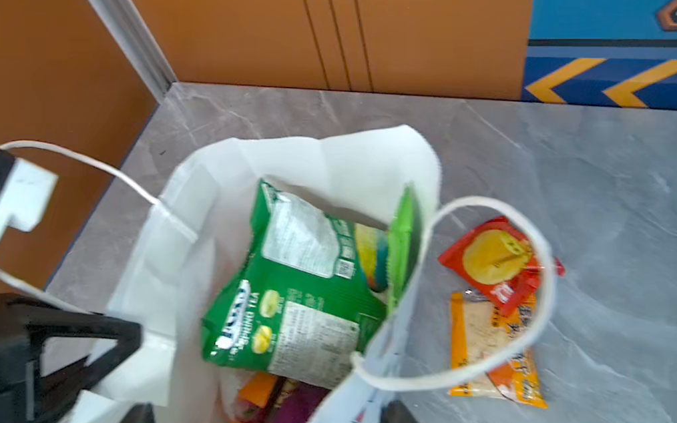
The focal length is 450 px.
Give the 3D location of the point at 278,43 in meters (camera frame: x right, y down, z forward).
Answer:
(-0.096, -0.247, 0.679)

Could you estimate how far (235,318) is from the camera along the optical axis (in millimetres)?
312

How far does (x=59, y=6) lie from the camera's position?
605mm

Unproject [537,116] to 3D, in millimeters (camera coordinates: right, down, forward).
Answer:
(242, -115, 605)

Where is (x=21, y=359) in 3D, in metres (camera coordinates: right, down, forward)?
(-0.145, 0.064, 0.191)

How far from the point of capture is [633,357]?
1.499 feet

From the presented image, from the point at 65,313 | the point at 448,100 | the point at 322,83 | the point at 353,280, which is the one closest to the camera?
the point at 65,313

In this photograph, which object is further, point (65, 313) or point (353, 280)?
point (353, 280)

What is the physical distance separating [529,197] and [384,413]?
19.61 inches

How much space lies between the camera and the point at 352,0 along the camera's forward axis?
1.909 feet

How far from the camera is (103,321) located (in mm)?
248

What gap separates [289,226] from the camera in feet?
1.098

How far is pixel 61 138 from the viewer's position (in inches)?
25.61

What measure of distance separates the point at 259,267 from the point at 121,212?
444 mm

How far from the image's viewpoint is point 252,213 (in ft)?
1.128

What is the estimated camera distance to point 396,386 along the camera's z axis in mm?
248

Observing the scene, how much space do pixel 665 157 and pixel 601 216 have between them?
98 mm

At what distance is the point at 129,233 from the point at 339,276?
1.401ft

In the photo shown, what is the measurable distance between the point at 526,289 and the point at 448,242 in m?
0.094

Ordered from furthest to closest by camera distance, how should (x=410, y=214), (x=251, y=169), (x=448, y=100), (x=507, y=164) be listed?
(x=448, y=100) → (x=507, y=164) → (x=251, y=169) → (x=410, y=214)

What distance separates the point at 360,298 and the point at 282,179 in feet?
0.339

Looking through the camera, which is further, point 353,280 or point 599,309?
point 599,309
